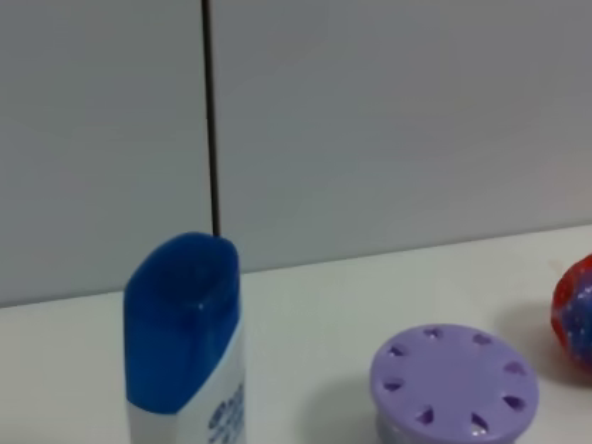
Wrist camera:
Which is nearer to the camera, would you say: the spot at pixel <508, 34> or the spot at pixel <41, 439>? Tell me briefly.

The spot at pixel <41, 439>, it seems.

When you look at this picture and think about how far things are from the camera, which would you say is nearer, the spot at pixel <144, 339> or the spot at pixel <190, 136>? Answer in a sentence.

The spot at pixel <144, 339> is closest.

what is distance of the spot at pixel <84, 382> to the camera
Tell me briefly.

Close to 45.2 cm.

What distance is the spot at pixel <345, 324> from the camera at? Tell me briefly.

Depth: 50.1 cm.

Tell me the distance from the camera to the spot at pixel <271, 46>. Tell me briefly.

Estimated at 45.8 cm.

